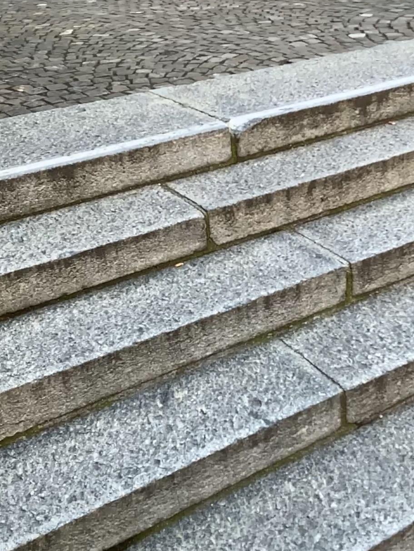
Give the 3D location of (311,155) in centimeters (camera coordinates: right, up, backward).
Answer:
(39, 45, -267)

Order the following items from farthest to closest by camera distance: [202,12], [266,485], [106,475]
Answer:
[202,12]
[266,485]
[106,475]

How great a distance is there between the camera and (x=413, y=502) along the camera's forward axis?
1.73 metres

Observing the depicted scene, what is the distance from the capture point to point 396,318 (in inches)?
86.6

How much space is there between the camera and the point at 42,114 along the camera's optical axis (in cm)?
290

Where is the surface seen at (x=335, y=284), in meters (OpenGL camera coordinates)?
(0.40, -0.03, -2.24)

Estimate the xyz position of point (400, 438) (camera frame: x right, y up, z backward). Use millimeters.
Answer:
(522, -441, -1939)

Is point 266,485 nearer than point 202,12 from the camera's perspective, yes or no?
Yes

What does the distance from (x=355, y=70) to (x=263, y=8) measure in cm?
188

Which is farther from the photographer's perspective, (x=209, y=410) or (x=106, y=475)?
(x=209, y=410)

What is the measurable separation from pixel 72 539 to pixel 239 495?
420 millimetres

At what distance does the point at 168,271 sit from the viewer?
7.35 feet

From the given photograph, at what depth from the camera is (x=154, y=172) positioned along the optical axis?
2.49 metres

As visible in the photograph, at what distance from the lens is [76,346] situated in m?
1.91

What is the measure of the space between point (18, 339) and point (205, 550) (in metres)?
0.74

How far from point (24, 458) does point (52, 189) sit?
3.04ft

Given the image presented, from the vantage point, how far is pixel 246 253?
2.31m

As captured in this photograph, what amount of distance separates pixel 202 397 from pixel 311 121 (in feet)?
4.45

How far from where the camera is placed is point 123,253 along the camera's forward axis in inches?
86.7

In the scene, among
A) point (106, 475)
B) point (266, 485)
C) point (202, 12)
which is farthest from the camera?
point (202, 12)

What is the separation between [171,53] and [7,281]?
85.7 inches

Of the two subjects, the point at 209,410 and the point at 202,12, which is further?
the point at 202,12

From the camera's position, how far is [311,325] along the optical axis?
2.19 meters
